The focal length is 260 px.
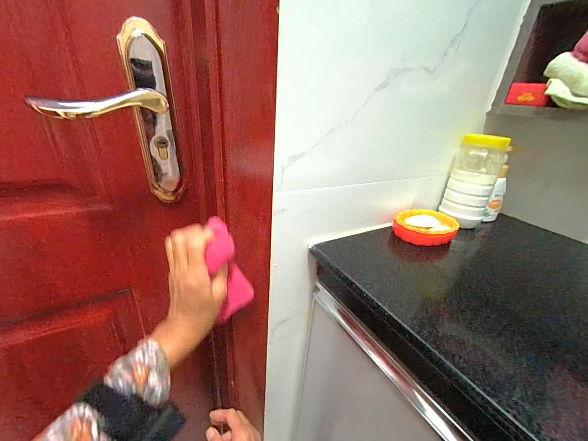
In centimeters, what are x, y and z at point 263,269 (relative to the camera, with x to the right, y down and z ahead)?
(-4.5, 7.2, 38.6)

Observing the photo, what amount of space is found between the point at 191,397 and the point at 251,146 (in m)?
0.949

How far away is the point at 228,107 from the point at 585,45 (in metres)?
0.552

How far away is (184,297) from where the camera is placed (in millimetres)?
298

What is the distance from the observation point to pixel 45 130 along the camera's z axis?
433mm

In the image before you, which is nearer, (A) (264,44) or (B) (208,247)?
(A) (264,44)

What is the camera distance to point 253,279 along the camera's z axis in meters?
0.381

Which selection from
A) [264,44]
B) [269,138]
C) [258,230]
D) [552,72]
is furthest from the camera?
[552,72]

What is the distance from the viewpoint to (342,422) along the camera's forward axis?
0.776 metres

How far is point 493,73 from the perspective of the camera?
1.647 ft

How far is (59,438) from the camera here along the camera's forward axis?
21.9 centimetres

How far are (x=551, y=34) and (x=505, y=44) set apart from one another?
67 millimetres

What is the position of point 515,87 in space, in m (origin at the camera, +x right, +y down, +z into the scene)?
(0.403, -0.242, 0.476)

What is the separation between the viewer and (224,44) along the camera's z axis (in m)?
0.251

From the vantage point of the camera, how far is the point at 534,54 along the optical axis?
44.5cm

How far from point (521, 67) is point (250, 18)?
499 millimetres

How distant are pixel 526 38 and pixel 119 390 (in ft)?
2.529

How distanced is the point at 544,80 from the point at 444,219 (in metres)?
0.275

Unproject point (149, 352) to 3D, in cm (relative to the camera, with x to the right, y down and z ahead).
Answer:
(-15.3, 14.0, 27.6)

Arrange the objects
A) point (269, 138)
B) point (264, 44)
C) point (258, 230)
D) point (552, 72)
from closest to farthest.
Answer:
point (264, 44) < point (269, 138) < point (258, 230) < point (552, 72)

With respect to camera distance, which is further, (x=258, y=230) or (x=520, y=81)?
(x=520, y=81)

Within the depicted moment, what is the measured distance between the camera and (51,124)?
434 millimetres

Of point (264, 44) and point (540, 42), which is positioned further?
point (540, 42)
